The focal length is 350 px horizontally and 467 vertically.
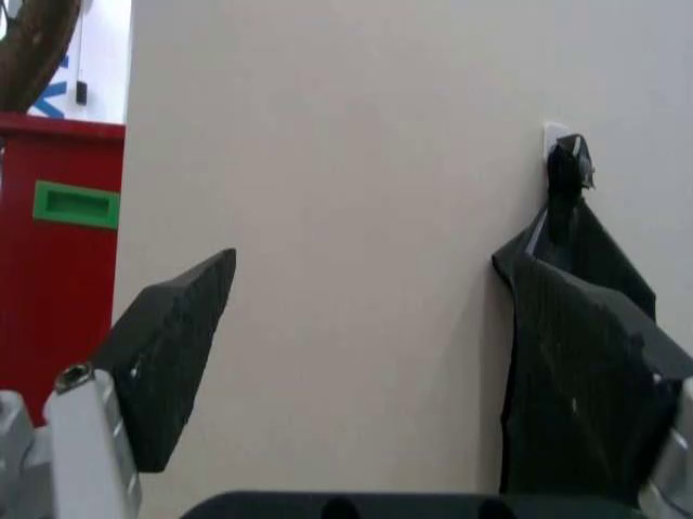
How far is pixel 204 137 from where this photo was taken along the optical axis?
39.6cm

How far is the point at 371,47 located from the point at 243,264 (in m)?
0.274

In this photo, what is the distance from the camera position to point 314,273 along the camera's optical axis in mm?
432

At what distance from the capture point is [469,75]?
51.4cm

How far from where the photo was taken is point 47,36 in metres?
0.609

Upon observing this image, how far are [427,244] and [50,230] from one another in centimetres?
51.0

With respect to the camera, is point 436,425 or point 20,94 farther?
point 20,94

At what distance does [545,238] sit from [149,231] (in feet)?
1.682

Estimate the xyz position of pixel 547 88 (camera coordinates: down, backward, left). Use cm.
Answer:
(-21.4, -55.9, -32.4)

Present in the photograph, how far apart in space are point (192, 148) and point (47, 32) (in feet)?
1.520

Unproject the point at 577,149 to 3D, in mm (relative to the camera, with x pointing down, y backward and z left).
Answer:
(-129, -520, -346)

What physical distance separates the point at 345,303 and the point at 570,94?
464mm

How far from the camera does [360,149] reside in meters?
0.456

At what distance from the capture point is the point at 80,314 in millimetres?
468

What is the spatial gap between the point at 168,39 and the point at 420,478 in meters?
0.507

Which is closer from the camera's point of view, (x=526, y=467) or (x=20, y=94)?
(x=526, y=467)

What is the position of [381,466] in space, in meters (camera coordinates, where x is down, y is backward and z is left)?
(0.195, -0.449, -0.046)

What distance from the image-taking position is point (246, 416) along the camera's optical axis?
0.401m

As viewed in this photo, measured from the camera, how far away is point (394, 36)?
0.477m

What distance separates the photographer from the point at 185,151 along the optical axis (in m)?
0.390
